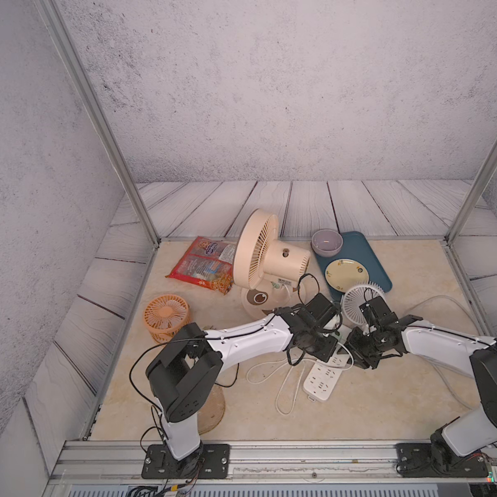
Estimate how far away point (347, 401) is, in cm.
84.3
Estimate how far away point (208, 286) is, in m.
1.07
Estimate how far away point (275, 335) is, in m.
0.58
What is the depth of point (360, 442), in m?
0.78
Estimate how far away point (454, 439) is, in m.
0.62
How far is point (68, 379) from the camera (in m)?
0.79
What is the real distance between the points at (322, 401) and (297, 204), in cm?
66.8
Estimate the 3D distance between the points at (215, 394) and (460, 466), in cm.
60.0
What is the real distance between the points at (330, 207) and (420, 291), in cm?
43.4
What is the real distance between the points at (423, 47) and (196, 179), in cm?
75.7
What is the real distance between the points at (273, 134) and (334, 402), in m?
0.79
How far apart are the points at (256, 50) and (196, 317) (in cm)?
78.6
